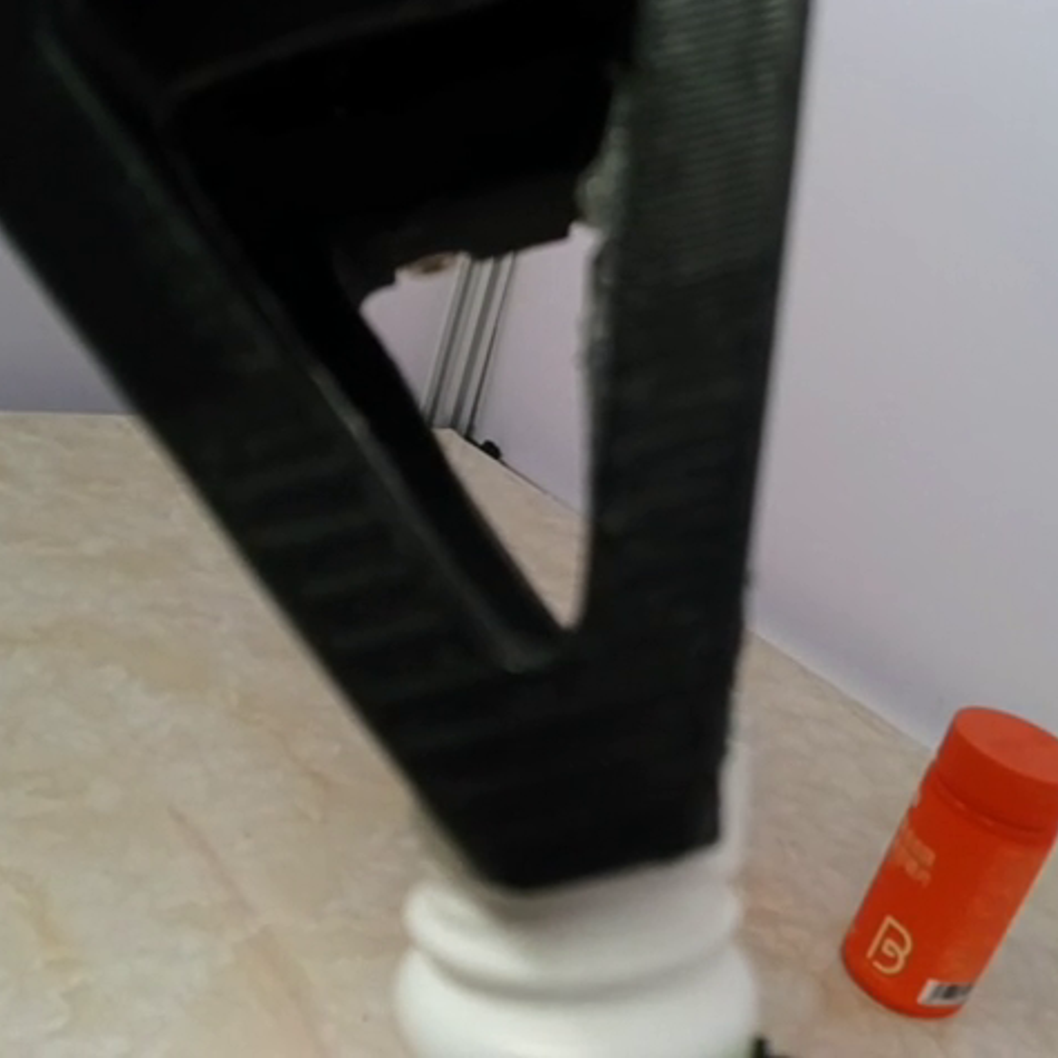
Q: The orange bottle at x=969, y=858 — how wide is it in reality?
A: 5.1cm
